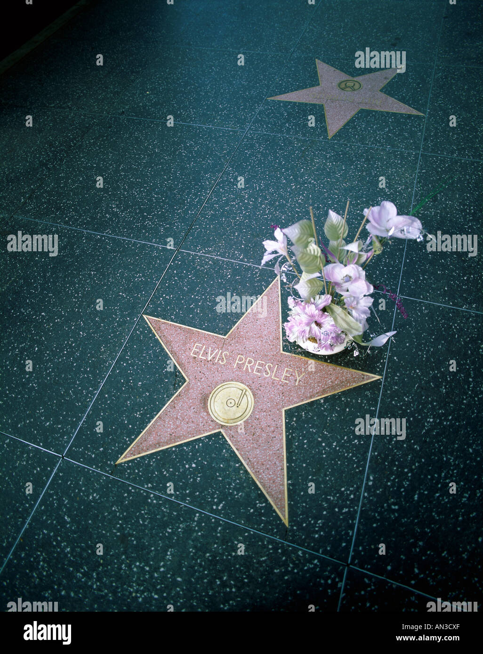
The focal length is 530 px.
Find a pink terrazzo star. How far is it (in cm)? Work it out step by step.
Location: (253, 372)
Opposite edges: (117, 462), (376, 376)
Span in pixels = √((376 − 117)² + (462 − 376)²) = 273 px
Actual span ≈ 84.5 cm
Depth = focal length × actual span / span in pixels = 530 × 84.5 / 273 = 164.0 cm
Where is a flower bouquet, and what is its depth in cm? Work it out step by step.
Location: (335, 276)
Opposite edges: (303, 348), (383, 201)
Span in pixels = √((383 − 303)² + (348 − 201)²) = 167 px
Actual span ≈ 44.9 cm
Depth = focal length × actual span / span in pixels = 530 × 44.9 / 167 = 142.5 cm
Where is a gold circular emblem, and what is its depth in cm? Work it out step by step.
Location: (230, 402)
Opposite edges: (209, 413), (251, 392)
Span in pixels = √((251 − 209)² + (413 − 392)²) = 47 px
Actual span ≈ 14.2 cm
Depth = focal length × actual span / span in pixels = 530 × 14.2 / 47 = 160.1 cm
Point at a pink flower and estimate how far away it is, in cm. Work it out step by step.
Location: (313, 323)
Opposite edges: (288, 305), (342, 343)
Span in pixels = √((342 − 288)² + (343 − 305)²) = 66 px
Actual span ≈ 18.4 cm
Depth = focal length × actual span / span in pixels = 530 × 18.4 / 66 = 147.8 cm
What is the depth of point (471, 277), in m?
1.86
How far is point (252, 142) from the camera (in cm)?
241.5
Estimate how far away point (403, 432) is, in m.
1.55
